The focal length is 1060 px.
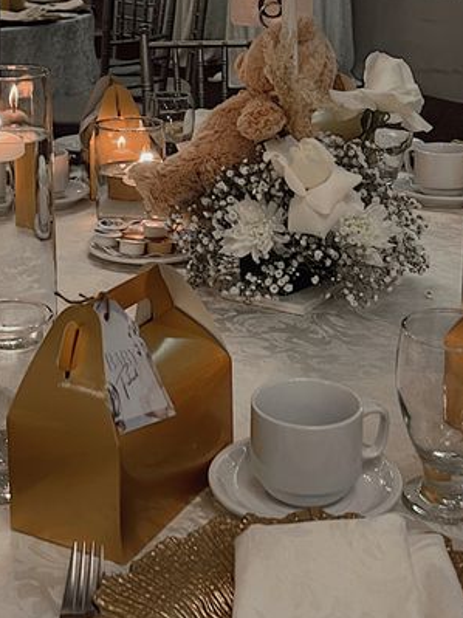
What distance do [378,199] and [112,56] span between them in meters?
3.50

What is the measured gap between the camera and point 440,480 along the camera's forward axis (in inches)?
35.3

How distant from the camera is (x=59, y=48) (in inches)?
149

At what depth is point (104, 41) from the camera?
4383mm

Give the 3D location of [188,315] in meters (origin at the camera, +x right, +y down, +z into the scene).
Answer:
(-0.04, 0.00, 0.95)

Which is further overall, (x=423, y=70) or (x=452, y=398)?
(x=423, y=70)

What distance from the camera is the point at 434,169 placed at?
1.72 metres

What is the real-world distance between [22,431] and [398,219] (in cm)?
60

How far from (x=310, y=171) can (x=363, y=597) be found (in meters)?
0.57

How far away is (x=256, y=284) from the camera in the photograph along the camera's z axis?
1.25 metres

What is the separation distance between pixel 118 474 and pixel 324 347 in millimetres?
437

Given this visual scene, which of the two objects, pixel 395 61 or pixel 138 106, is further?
pixel 138 106

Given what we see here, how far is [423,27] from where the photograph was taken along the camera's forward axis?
5.63 meters

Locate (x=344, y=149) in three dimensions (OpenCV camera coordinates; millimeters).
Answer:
(135, -190, 1255)

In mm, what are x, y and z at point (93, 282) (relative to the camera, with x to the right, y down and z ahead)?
(-176, -35, 1358)

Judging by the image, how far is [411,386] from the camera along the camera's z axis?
86 centimetres

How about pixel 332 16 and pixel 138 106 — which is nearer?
pixel 138 106

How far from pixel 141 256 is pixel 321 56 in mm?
365

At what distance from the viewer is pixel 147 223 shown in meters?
1.50

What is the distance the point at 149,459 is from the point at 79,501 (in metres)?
0.06

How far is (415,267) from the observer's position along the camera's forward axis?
1.28 meters

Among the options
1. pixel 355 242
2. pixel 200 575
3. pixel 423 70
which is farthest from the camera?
pixel 423 70

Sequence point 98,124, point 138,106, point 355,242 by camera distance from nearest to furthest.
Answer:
1. point 355,242
2. point 98,124
3. point 138,106
